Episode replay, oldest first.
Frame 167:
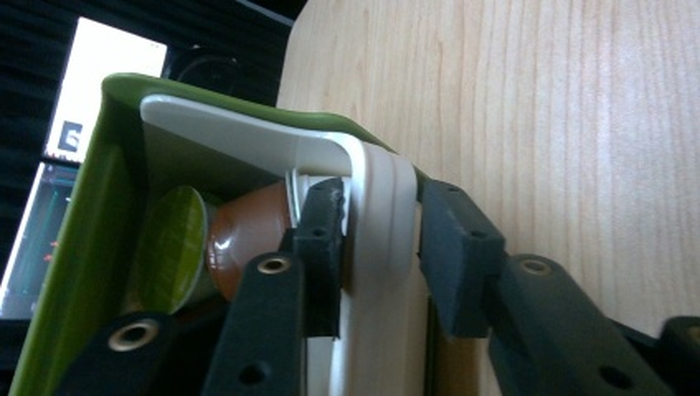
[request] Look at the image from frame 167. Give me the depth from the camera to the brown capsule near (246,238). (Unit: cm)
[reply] 10.8 cm
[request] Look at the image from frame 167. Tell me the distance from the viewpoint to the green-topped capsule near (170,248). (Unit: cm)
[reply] 14.4 cm
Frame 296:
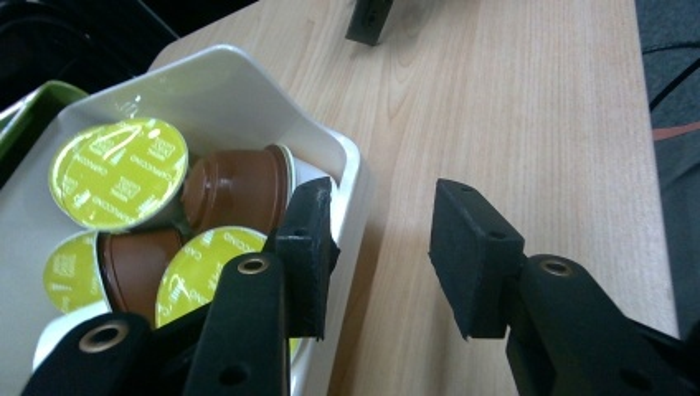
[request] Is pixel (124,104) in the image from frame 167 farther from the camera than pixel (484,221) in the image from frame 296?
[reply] yes
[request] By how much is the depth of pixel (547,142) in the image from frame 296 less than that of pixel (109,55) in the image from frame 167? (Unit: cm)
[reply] 134.1 cm
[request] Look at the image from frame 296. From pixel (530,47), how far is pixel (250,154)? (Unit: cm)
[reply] 16.7 cm
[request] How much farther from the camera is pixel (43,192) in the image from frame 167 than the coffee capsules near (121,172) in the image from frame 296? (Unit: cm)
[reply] 122.0 cm
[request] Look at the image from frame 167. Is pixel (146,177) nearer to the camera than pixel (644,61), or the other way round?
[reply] pixel (644,61)
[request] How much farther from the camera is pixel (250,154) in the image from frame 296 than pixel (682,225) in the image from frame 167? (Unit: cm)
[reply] 7.1 cm
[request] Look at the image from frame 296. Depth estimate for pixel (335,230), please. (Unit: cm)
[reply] 13.5 cm
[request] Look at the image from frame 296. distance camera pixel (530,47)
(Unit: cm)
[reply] 20.2 cm
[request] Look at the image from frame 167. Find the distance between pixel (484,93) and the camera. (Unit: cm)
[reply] 15.0 cm
